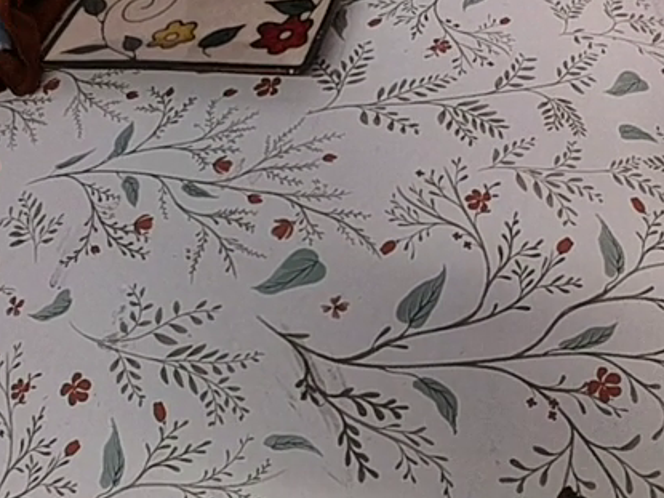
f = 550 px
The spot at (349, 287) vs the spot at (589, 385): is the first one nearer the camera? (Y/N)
N.
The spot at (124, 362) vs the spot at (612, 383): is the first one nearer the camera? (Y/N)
N.
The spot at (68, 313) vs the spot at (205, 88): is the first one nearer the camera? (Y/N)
Y.
